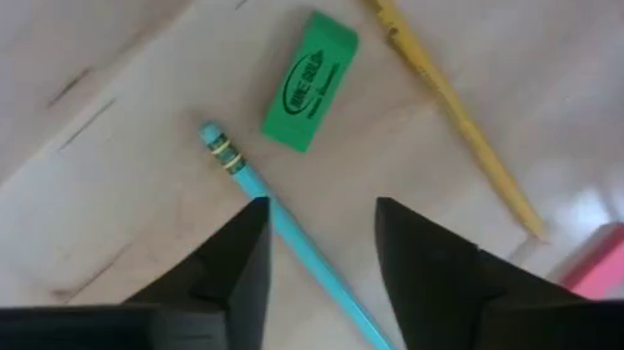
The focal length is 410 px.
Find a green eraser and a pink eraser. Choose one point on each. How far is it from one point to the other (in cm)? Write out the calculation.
Green eraser: pixel (308, 99), depth: about 15.3 cm
Pink eraser: pixel (599, 260), depth: about 20.4 cm
Difference in the image plane: about 16.6 cm
Depth difference = 20.4 - 15.3 = 5.1 cm
Distance = sqrt(difference in the image plane^2 + depth difference^2) = sqrt(16.6^2 + 5.1^2) = 17.4 cm
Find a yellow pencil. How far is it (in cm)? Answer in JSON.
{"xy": [428, 71], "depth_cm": 16.4}
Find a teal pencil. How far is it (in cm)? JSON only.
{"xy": [296, 240], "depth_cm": 16.5}
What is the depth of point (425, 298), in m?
0.08
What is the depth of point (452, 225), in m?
0.18
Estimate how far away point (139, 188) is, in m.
0.15
